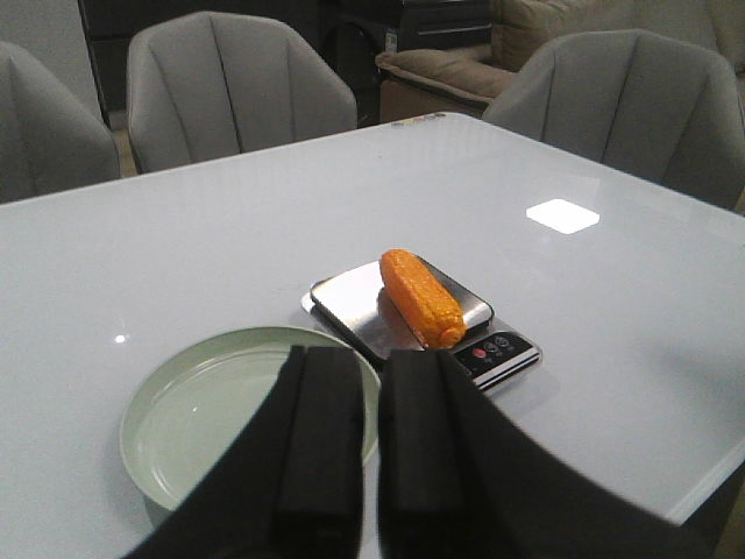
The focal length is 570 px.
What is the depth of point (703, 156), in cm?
107.5
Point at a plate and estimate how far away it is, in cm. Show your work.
Pixel: (190, 408)
Opposite edges: (128, 473), (285, 327)
Size in pixels = sqrt((285 - 128)^2 + (473 - 327)^2) = 214 px
Actual size: about 17.8 cm
Depth = focal length * actual size / size in pixels = 570 * 17.8 / 214 = 47.4 cm
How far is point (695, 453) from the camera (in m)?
0.449
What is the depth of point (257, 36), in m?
1.213
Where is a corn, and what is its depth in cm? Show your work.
Pixel: (433, 315)
Opposite edges: (399, 312), (441, 284)
Size in pixels = sqrt((441 - 399)^2 + (312 - 284)^2) = 50 px
Actual size: about 4.4 cm
Depth = focal length * actual size / size in pixels = 570 * 4.4 / 50 = 50.2 cm
